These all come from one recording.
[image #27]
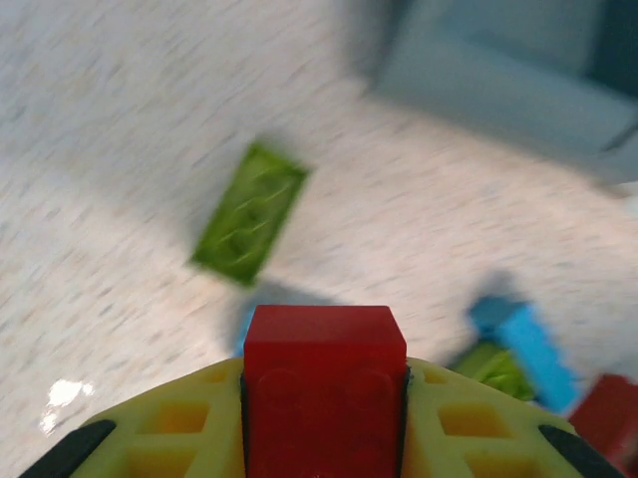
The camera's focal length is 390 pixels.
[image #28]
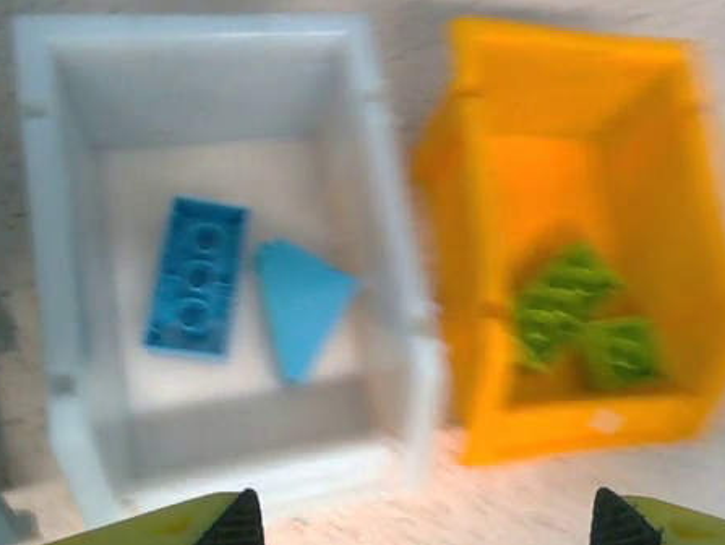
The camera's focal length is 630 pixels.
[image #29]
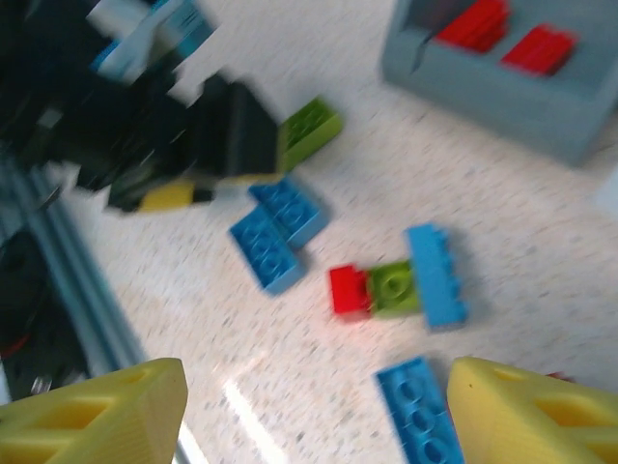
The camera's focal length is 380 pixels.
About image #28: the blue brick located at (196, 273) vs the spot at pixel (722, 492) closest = blue brick located at (196, 273)
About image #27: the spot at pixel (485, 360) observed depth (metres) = 0.206
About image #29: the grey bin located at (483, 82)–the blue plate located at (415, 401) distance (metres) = 0.200
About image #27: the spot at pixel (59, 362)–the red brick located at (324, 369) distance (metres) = 0.158
